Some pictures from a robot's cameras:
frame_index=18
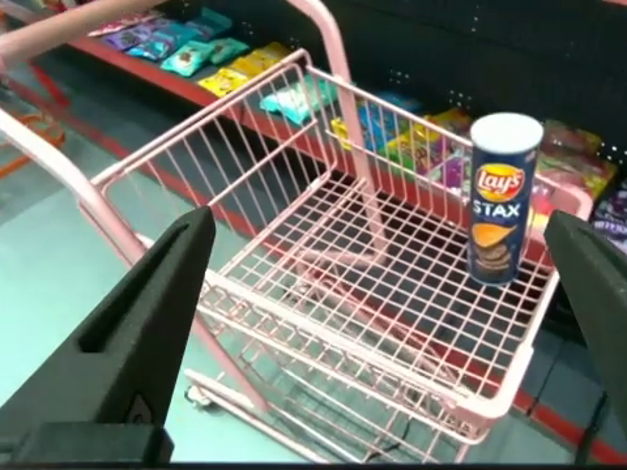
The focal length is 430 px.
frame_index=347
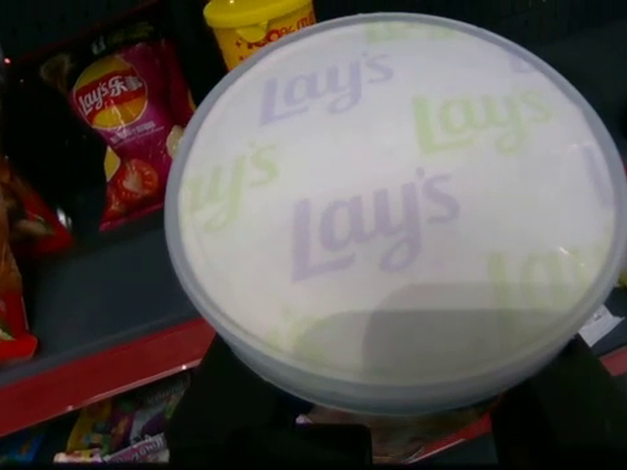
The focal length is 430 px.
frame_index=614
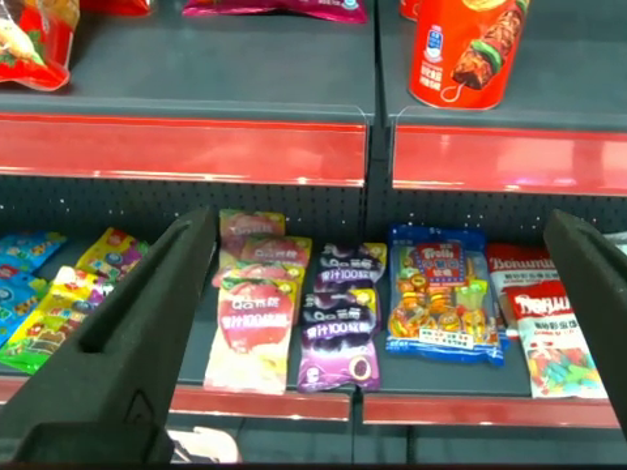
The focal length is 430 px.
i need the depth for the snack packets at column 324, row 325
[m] 0.62 meters
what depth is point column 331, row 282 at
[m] 0.67 meters
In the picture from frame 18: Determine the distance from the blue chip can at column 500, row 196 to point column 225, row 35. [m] 1.14 meters
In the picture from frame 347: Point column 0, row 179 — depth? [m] 0.48 meters
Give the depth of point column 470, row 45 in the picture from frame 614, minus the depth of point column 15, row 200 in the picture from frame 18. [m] -1.43 meters
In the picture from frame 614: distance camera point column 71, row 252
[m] 0.76 meters
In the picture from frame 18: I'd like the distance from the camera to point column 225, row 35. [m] 1.31 meters
